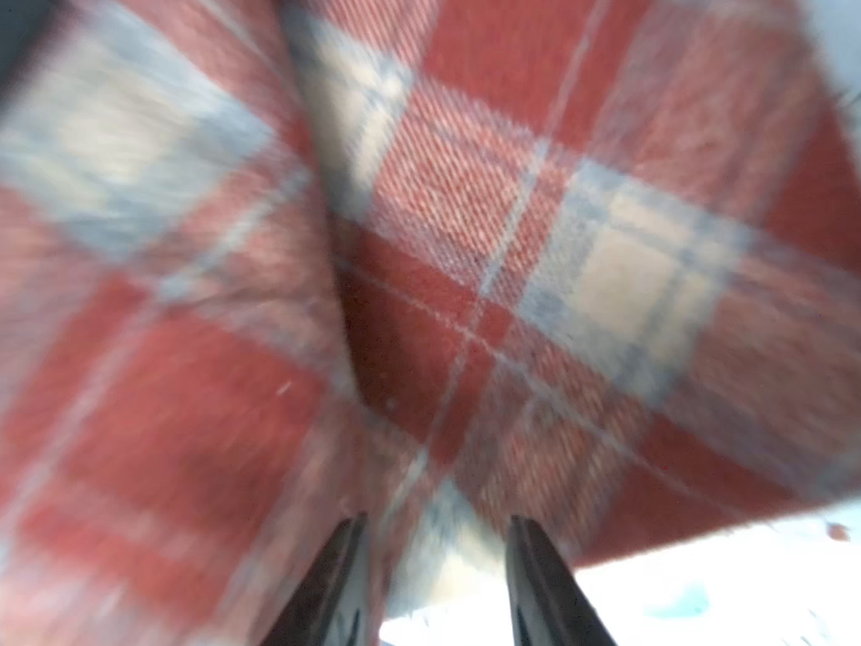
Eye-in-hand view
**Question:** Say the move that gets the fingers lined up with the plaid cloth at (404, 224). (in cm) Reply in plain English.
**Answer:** Just 1.4cm left and 5.1cm up.

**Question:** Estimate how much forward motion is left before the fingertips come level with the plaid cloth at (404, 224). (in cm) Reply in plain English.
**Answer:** Close to 5.9cm.

